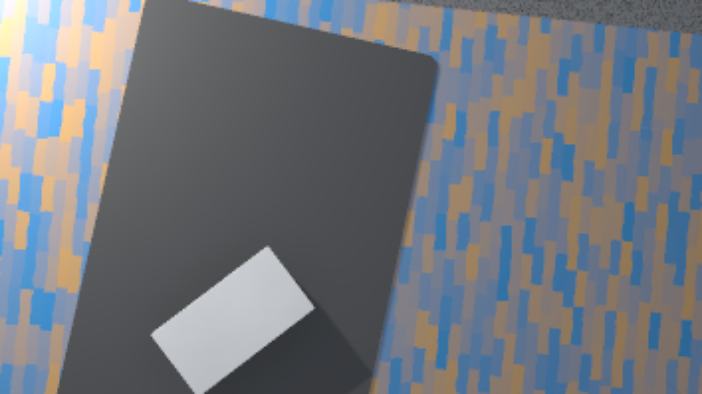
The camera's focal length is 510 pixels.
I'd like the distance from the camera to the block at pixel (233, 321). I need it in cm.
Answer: 36.9
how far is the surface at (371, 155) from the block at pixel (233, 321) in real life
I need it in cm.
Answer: 17.9
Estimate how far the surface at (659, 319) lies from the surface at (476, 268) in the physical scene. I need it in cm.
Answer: 16.0
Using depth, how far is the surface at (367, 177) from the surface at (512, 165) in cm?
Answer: 12.3
